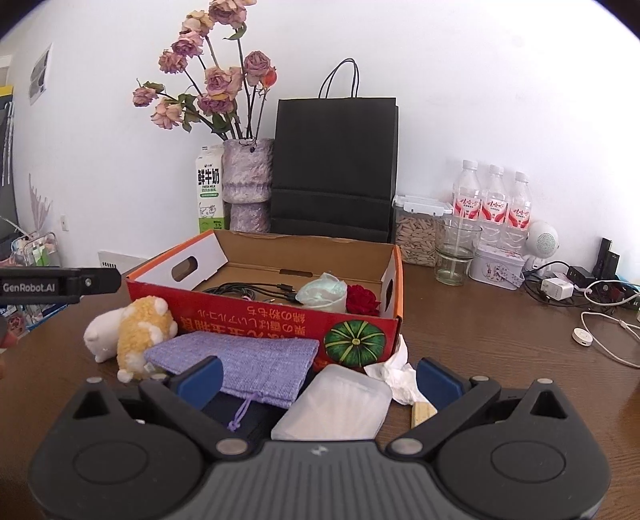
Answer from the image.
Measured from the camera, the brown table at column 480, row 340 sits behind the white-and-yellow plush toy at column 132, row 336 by 0.113m.
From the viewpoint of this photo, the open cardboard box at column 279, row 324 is 0.284m away.
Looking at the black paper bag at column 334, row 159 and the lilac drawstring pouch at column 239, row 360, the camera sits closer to the lilac drawstring pouch.
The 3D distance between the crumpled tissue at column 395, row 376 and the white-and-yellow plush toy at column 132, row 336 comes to 0.247m.
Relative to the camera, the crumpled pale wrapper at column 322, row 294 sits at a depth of 0.338m.
